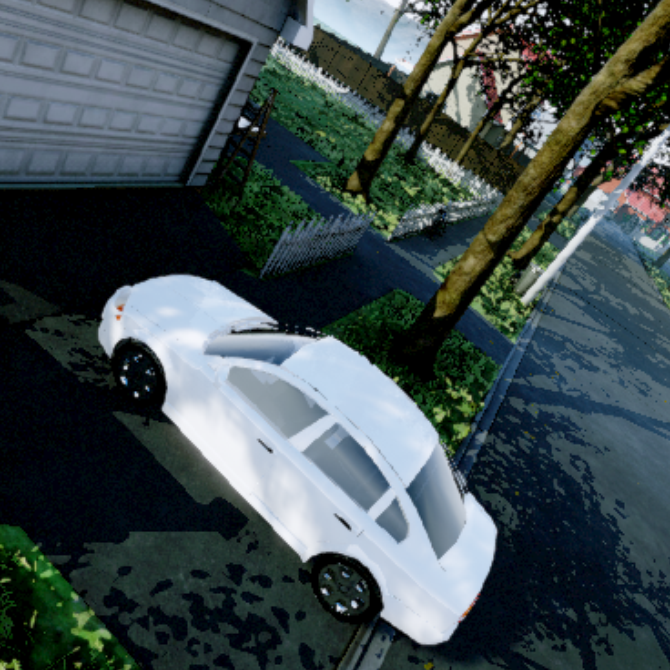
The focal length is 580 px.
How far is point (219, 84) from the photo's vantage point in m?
8.52

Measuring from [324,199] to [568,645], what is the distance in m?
11.1

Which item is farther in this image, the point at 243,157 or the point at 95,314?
the point at 243,157

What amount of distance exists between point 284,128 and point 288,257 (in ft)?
34.6

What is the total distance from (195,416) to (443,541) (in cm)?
251

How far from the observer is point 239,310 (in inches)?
251

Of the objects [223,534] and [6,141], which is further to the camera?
[6,141]

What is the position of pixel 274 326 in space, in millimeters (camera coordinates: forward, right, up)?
(6495, -696, 103)

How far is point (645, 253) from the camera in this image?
6749 cm

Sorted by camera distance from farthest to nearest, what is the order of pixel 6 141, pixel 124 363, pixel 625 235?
pixel 625 235
pixel 6 141
pixel 124 363

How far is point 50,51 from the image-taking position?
19.3 feet

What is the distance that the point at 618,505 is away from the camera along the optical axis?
411 inches

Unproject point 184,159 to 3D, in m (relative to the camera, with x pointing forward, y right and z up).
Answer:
(9.07, -2.41, 2.81)

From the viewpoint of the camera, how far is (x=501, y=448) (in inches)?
385

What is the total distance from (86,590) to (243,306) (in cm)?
324

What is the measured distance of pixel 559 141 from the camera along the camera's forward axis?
8.09 metres

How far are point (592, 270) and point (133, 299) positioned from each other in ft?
105

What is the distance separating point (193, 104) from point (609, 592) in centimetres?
892

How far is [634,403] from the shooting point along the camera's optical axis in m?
16.1

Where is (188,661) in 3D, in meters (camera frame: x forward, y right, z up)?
(4.26, -1.07, -2.35)

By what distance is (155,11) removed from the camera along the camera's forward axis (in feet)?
21.8

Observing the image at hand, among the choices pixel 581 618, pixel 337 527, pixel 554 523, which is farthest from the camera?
pixel 554 523

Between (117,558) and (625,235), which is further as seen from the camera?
(625,235)
